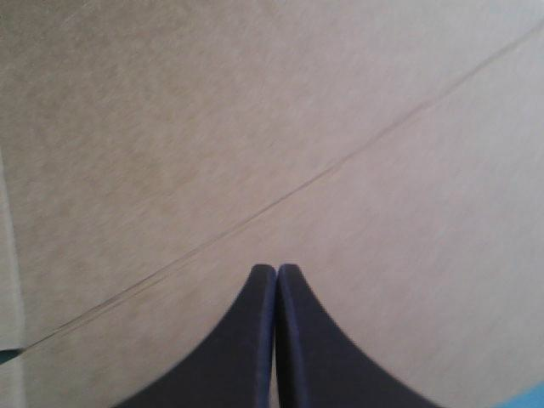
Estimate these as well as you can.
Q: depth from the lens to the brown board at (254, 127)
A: 298 mm.
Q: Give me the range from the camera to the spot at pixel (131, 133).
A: 302 mm.
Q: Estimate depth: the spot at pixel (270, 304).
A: 95 mm.
